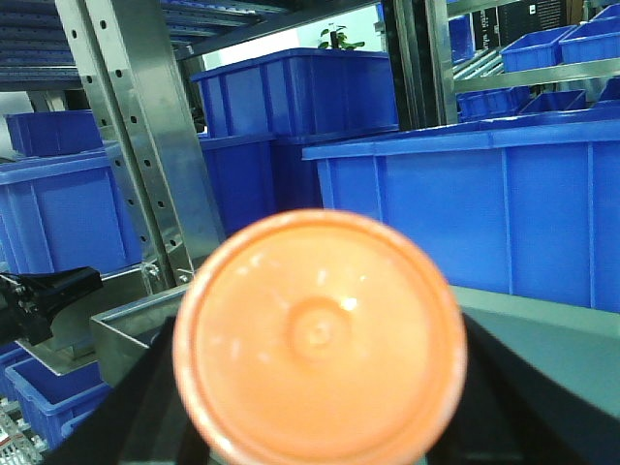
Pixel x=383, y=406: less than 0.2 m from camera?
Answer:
Yes
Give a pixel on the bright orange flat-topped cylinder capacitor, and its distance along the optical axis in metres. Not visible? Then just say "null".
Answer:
x=320, y=334, 0.087 m
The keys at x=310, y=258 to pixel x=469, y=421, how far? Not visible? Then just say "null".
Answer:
null
